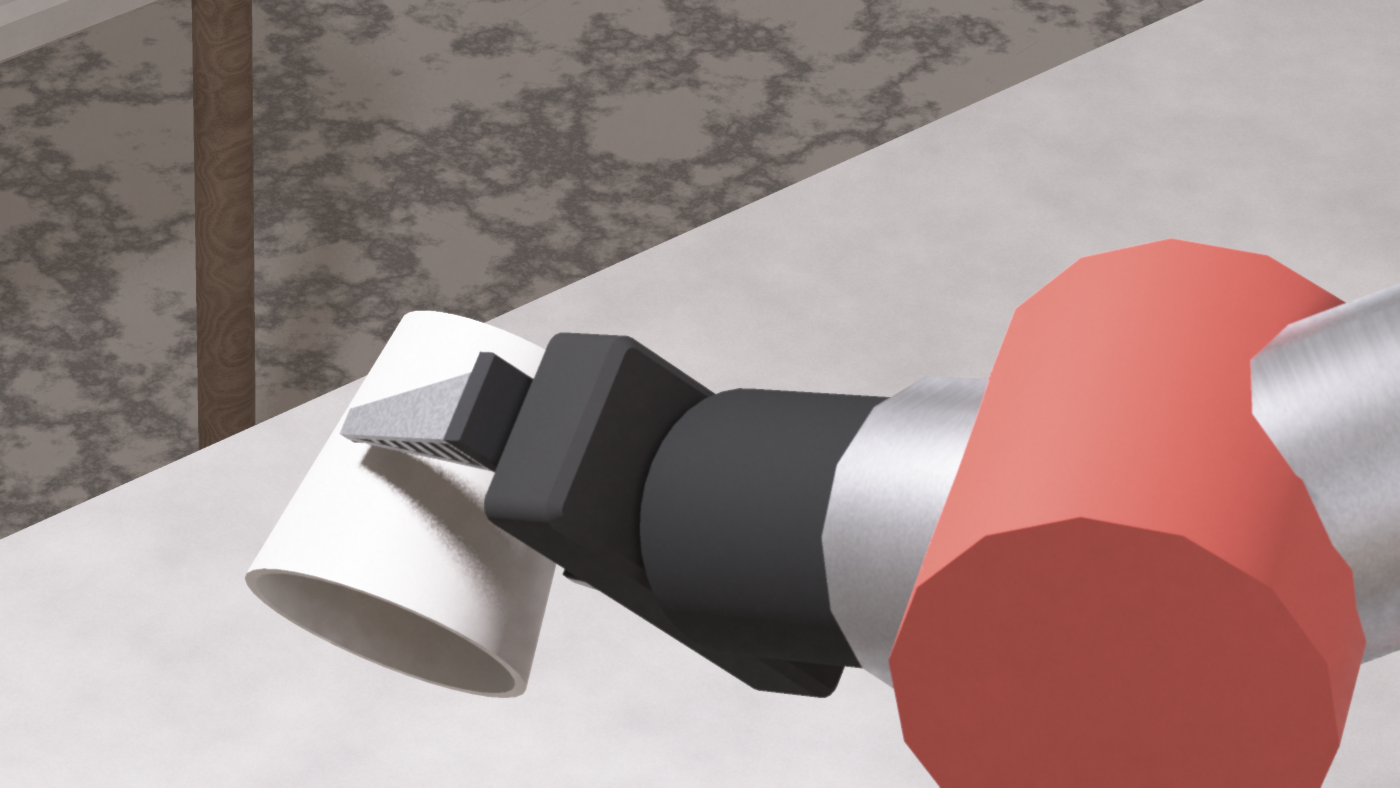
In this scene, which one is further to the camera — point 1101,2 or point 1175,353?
point 1101,2

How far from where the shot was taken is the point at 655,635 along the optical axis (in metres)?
2.092

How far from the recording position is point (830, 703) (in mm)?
2067

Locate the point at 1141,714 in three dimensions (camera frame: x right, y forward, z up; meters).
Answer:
(0.096, 1.361, -0.070)

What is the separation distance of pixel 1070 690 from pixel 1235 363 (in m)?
0.083

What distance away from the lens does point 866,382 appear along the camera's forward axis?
2.212 metres

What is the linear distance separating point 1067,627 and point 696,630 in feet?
0.534

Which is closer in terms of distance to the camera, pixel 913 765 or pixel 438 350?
pixel 438 350

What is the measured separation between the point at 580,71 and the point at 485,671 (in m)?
1.993

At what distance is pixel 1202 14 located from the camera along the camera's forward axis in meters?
2.413

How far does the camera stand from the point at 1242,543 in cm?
133.9

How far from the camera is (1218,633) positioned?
134.3cm

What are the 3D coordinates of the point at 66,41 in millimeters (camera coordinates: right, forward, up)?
(-365, 3594, 203)

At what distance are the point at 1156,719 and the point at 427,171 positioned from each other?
2.163 metres

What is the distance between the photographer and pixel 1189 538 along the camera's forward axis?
4.366 ft

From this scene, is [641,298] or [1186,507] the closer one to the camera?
[1186,507]

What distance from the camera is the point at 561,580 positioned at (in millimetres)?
2114
